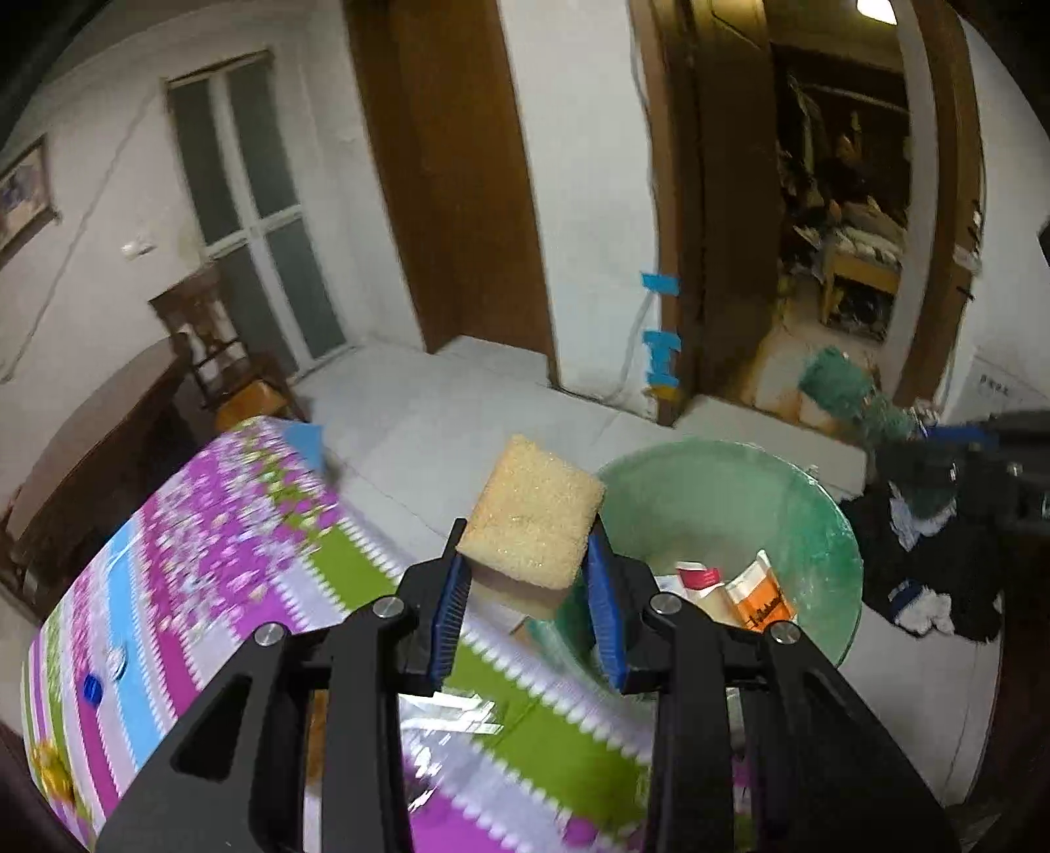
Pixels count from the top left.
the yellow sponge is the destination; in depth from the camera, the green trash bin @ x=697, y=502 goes closer
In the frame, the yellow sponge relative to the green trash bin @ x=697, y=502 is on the left.
